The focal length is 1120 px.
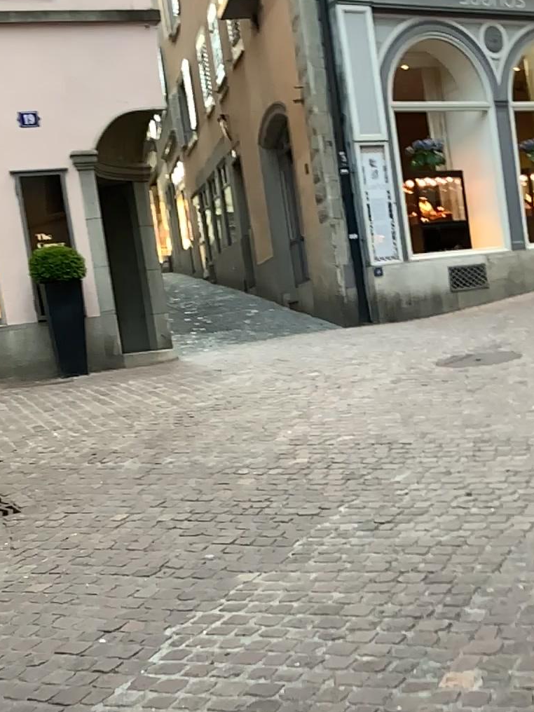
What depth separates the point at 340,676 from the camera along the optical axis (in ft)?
10.6

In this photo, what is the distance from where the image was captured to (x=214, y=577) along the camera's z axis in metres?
4.44

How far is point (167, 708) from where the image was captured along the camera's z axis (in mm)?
3194

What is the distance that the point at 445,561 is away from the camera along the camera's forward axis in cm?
417

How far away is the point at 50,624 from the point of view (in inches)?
162

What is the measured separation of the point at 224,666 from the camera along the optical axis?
11.3 ft
